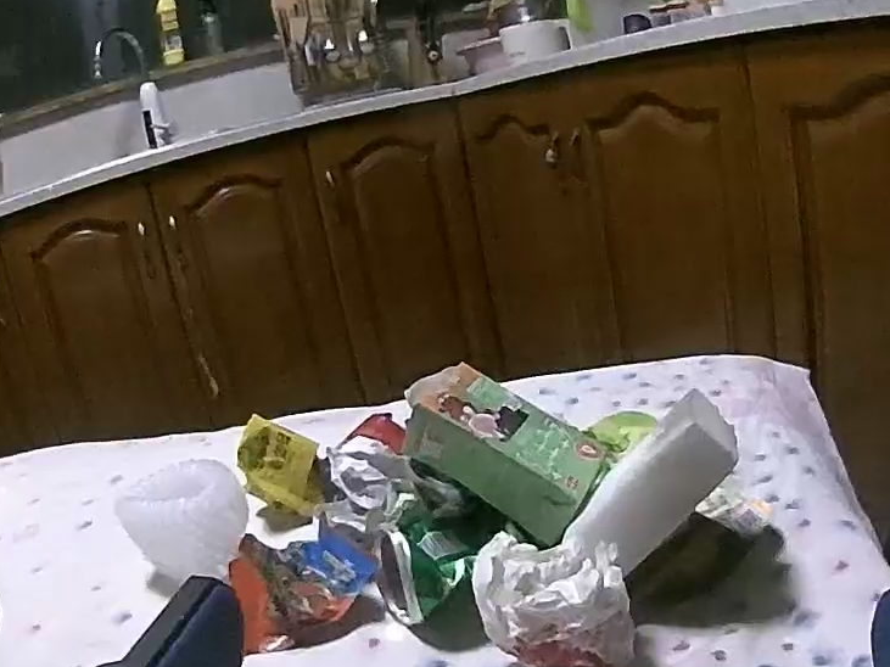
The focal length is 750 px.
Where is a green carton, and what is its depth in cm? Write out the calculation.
Position in the image: (510, 463)
Edge pixels: (410, 388), (584, 503)
Apparent span = √((584 - 410)² + (503 - 388)²) = 209 px
Physical span ≈ 9.3 cm
Distance from the camera = focal length × physical span / apparent span = 750 × 9.3 / 209 = 33.4 cm
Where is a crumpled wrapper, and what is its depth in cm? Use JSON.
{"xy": [559, 609], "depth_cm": 25.7}
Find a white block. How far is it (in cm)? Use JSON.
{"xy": [656, 493], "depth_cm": 29.4}
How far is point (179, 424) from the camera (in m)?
1.45
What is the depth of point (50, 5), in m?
1.62
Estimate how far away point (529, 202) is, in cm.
147.1
